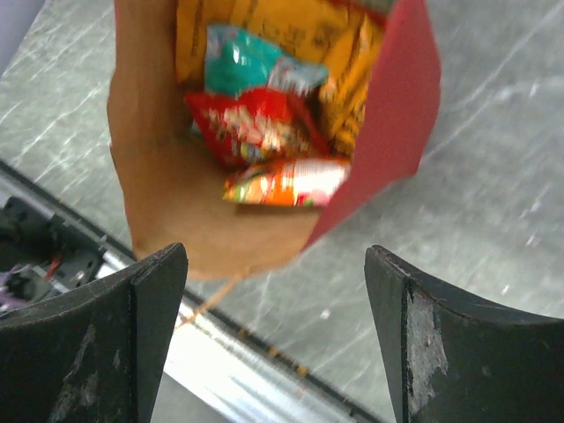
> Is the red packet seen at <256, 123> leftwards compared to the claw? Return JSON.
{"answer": true}
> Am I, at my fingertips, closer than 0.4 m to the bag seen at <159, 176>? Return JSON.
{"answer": true}
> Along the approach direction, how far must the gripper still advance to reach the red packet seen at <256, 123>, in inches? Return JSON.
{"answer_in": 8.1}
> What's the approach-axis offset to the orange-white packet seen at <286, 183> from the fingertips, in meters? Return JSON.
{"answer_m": 0.159}
